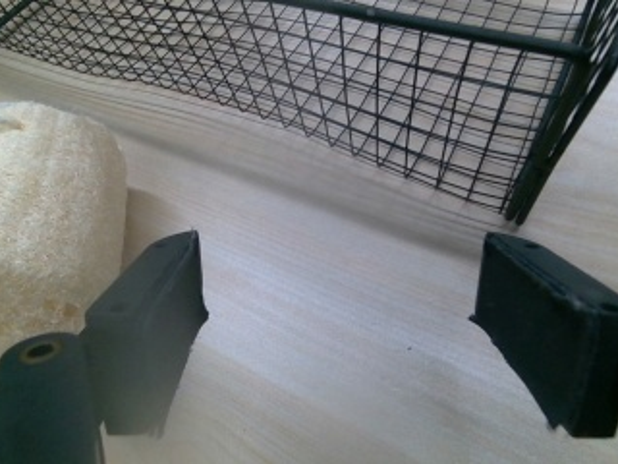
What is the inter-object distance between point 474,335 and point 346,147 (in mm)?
98

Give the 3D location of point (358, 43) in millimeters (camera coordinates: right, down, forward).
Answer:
(27, -105, 233)

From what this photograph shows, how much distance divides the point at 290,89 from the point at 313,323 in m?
0.128

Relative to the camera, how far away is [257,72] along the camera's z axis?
0.233m

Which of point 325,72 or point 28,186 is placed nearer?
point 28,186

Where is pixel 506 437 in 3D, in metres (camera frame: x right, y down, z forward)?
(0.060, 0.063, 0.128)

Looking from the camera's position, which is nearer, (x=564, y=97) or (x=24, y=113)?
(x=564, y=97)

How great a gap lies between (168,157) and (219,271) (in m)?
0.073

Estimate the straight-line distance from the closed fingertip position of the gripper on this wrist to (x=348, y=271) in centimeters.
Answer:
5.3

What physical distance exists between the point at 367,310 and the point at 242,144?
104 millimetres

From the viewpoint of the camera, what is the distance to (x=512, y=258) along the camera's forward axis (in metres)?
0.088

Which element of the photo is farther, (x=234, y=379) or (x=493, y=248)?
(x=234, y=379)

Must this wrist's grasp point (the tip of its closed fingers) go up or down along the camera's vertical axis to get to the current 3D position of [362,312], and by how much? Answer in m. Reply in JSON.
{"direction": "down", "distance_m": 0.023}

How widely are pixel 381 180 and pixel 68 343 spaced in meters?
0.143

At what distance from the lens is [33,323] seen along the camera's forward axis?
0.142m

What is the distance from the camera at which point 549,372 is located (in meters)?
0.078

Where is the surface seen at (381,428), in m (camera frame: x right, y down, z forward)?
(0.023, 0.062, 0.134)

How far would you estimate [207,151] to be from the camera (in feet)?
0.682

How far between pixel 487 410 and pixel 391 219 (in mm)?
77

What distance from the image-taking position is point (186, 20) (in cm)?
26.9

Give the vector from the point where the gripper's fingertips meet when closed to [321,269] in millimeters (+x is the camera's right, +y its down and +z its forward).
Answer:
(-2, 8, 54)

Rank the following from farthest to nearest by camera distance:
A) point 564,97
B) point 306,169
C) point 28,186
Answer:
point 306,169 → point 28,186 → point 564,97

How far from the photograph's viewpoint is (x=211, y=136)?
21.3 centimetres

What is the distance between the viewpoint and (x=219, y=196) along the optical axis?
0.630ft

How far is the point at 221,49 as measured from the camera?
0.819 feet

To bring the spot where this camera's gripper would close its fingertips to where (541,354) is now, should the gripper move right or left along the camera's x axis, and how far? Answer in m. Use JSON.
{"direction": "right", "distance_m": 0.037}

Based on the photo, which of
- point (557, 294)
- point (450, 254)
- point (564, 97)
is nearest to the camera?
point (557, 294)
